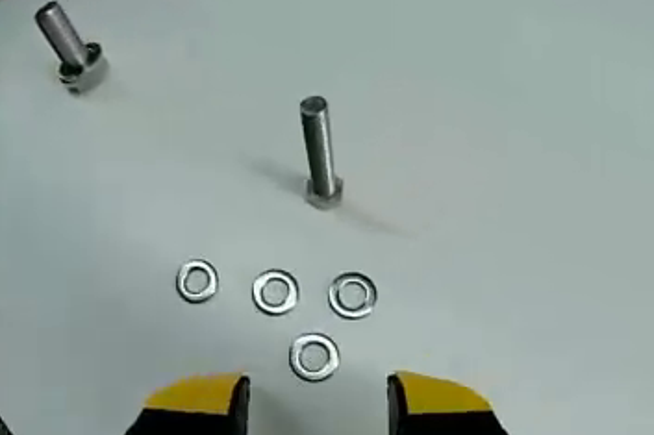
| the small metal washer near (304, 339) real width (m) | 0.019 |
